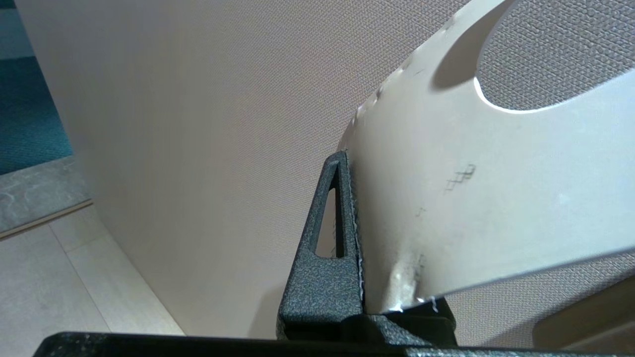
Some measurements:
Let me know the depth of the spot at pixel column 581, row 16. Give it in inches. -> Close to 3.8in.
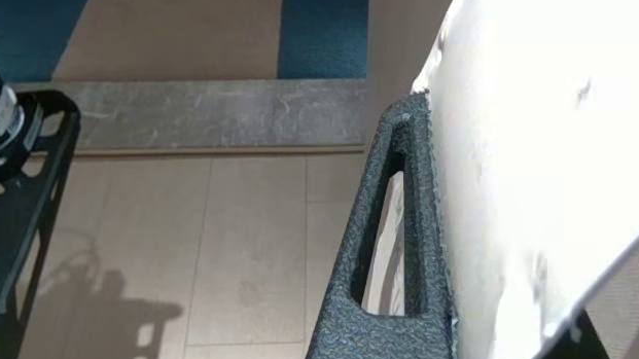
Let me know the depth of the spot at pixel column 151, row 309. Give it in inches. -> Close to 47.8in.
